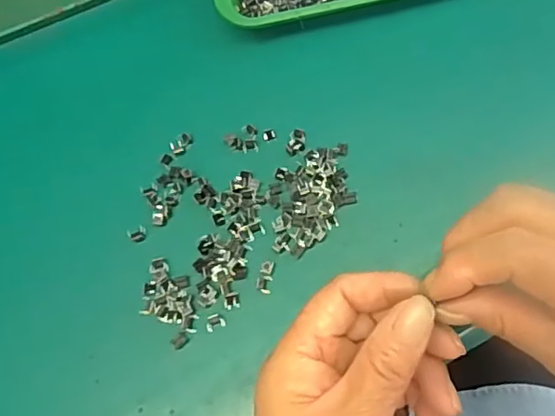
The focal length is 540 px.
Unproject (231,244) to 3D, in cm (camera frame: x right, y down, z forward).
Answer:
(-2.3, 1.9, 31.0)

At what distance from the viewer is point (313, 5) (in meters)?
0.329

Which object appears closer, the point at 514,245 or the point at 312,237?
the point at 514,245

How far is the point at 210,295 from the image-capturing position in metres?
0.305

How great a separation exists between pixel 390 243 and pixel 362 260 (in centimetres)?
1.8

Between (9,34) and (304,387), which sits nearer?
(304,387)

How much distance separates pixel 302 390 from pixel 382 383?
3.1 centimetres

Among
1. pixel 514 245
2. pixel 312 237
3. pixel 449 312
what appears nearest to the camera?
pixel 514 245

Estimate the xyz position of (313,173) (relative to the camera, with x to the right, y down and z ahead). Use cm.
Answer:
(2.2, -2.1, 31.3)

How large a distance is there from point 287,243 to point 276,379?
9.3 centimetres

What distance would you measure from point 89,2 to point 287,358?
0.280 m

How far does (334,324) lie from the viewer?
231mm

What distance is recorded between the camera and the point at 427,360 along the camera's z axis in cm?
24.1

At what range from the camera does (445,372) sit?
9.36 inches

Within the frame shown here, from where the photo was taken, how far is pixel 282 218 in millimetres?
309

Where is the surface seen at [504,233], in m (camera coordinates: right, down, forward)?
(0.085, 0.010, 0.194)

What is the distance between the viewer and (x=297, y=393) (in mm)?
220

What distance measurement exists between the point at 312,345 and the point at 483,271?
75 millimetres

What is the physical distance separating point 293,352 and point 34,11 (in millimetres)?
294

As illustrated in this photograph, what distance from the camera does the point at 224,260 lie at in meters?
0.309

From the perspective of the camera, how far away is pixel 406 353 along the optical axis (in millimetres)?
210

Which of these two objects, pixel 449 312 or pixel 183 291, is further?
pixel 183 291

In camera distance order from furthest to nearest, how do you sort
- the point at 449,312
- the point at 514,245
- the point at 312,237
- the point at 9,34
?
the point at 9,34 > the point at 312,237 > the point at 449,312 > the point at 514,245
